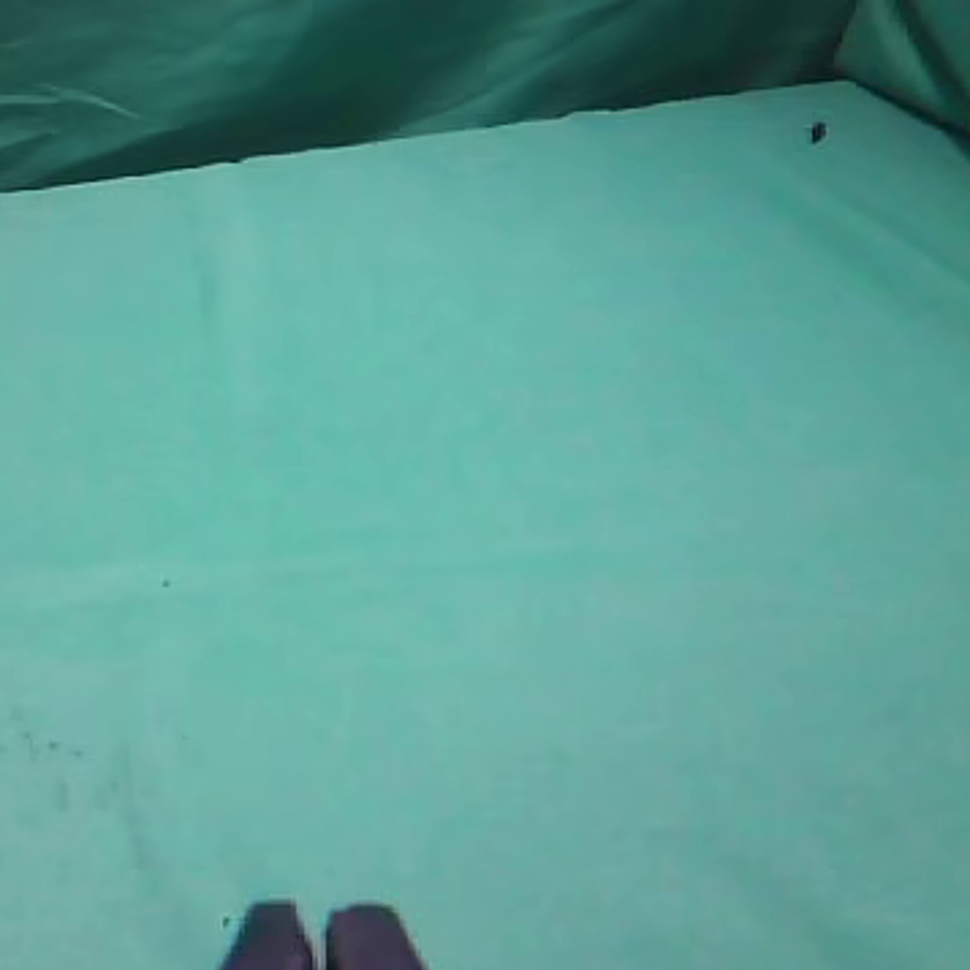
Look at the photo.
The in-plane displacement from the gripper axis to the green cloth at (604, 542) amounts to 91 mm right and 70 mm down.
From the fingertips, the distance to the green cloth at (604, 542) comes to 279 mm.
